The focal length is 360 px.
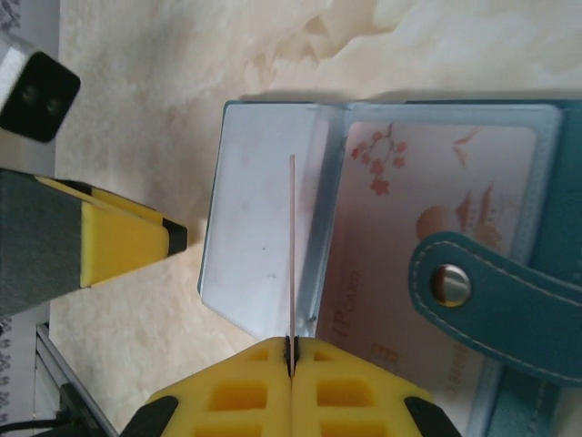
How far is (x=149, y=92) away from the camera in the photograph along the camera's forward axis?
272 millimetres

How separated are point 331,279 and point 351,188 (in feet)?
0.104

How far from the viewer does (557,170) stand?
8.2cm

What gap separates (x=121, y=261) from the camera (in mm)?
156

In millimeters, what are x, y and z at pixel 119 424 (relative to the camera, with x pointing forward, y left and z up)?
(309, 150, -176)

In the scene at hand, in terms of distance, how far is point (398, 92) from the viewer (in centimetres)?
12.2

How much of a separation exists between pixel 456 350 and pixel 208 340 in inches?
5.82

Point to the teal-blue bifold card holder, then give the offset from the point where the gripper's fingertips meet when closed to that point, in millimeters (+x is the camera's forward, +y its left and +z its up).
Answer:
(510, 301), offset (-15, -48, 18)

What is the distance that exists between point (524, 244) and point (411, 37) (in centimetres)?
7.7

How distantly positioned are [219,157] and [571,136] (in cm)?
13.4

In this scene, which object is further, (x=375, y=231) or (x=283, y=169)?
(x=283, y=169)

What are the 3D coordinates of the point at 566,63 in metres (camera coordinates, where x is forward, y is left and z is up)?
(0.089, -0.069, 0.040)

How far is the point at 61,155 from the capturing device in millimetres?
479

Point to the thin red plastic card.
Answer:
(292, 254)

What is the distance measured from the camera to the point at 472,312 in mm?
83

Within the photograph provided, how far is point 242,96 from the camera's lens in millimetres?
186

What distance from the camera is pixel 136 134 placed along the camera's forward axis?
28.9 centimetres

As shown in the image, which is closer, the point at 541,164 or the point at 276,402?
the point at 276,402

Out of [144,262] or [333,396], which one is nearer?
[333,396]
